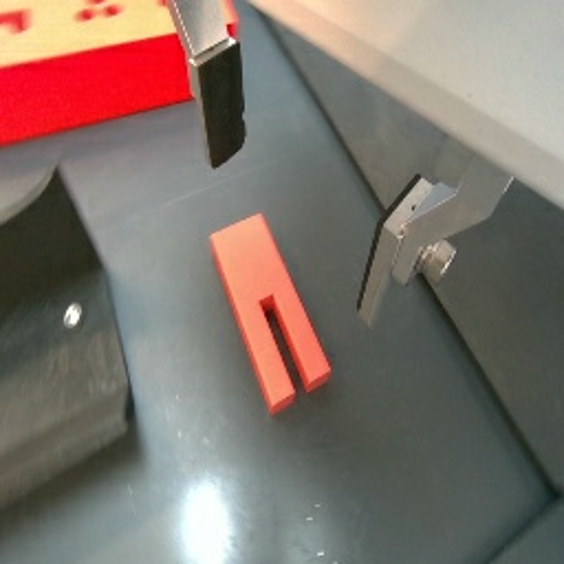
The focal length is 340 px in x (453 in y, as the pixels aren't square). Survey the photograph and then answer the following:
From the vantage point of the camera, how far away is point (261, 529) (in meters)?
0.183

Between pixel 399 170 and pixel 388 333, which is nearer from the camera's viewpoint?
pixel 388 333

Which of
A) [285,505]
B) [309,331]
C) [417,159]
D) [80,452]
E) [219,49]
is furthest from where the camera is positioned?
[417,159]

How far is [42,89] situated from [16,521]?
0.232 metres

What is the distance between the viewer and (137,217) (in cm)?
26.3

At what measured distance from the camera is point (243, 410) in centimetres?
20.8

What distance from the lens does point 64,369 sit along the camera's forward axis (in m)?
0.204

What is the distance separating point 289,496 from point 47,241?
7.05 inches

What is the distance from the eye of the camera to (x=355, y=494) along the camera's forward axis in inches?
7.60

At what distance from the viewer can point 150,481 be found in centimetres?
18.9

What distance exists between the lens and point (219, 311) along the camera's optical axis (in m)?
0.234

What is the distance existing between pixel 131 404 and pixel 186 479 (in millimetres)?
48

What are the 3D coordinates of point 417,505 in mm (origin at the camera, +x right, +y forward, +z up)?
(80, 192, -95)

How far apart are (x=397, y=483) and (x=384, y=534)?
2.2 cm

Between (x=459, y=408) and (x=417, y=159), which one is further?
(x=417, y=159)

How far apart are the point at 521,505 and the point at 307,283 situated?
0.161 meters

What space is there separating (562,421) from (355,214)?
163mm

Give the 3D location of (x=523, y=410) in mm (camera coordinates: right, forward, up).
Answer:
(148, 204, -58)

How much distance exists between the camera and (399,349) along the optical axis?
23.1cm

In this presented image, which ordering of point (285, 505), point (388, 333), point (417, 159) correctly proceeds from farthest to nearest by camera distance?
point (417, 159) → point (388, 333) → point (285, 505)

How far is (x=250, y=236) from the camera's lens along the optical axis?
0.242 m

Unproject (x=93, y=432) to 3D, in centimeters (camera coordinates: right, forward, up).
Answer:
(-8.7, 16.2, -5.4)

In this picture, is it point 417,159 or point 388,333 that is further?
point 417,159
